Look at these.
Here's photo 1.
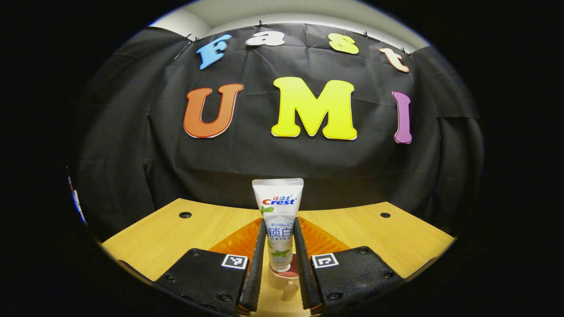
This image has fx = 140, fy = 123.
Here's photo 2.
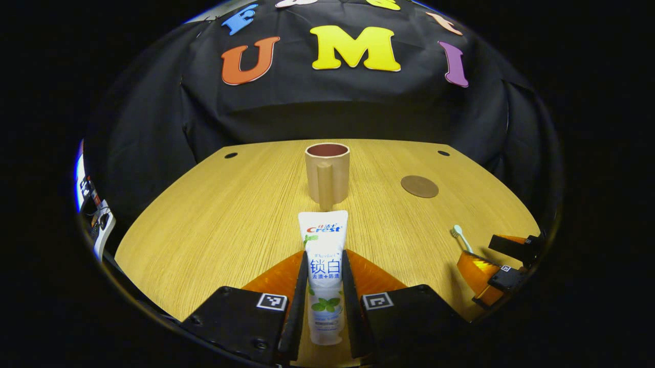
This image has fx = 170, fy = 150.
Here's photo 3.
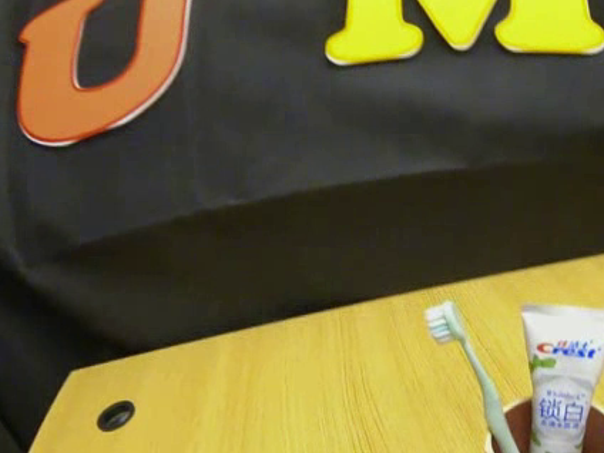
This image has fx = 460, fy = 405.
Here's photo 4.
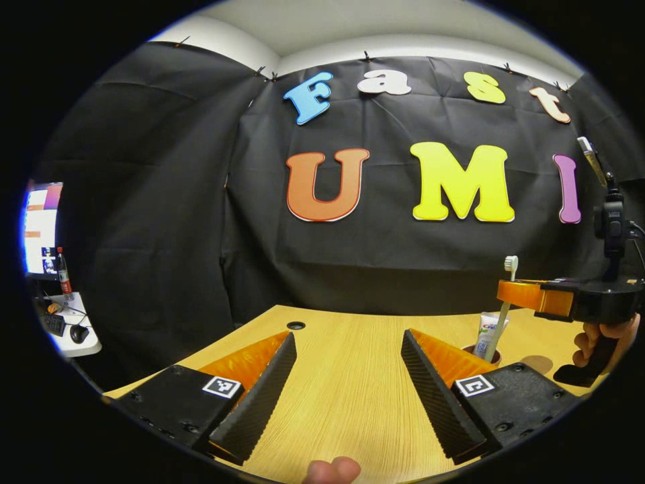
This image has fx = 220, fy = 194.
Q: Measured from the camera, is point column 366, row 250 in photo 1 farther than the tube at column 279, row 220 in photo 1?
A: Nope.
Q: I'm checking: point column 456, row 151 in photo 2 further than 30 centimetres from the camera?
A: Yep.
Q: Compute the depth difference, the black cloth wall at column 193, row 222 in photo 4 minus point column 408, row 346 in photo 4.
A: 53.3 centimetres.
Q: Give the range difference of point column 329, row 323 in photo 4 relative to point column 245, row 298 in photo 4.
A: -23.3 centimetres.
